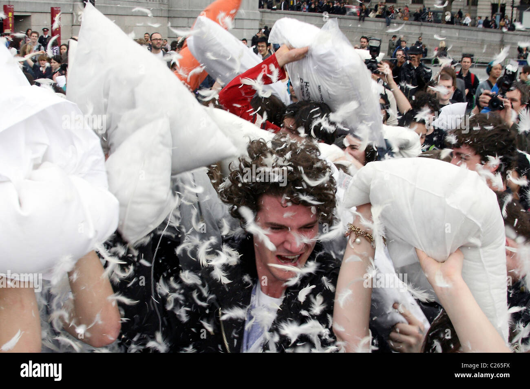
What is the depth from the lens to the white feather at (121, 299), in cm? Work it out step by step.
Edges: (108, 298), (139, 301)
Actual size across the line of sight ≈ 9.1 cm
Size in pixels = √((139 - 108)² + (301 - 298)²) = 31 px
Focal length ≈ 510 px
Distance from the camera = focal length · actual size / size in pixels = 510 · 9.1 / 31 = 149.7 cm
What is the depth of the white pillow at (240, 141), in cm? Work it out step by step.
Edges: (206, 107), (245, 154)
Actual size across the line of sight ≈ 23.3 cm
Size in pixels = √((245 - 206)² + (154 - 107)²) = 61 px
Distance from the camera = focal length · actual size / size in pixels = 510 · 23.3 / 61 = 194.8 cm
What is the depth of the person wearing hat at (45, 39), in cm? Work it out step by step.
Edges: (46, 27), (44, 50)
Actual size across the line of sight ≈ 39.4 cm
Size in pixels = √((46 - 44)² + (50 - 27)²) = 23 px
Distance from the camera = focal length · actual size / size in pixels = 510 · 39.4 / 23 = 873.7 cm
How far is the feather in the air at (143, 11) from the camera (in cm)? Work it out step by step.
Edges: (131, 9), (152, 15)
Actual size across the line of sight ≈ 9.5 cm
Size in pixels = √((152 - 131)² + (15 - 9)²) = 22 px
Distance from the camera = focal length · actual size / size in pixels = 510 · 9.5 / 22 = 220.2 cm
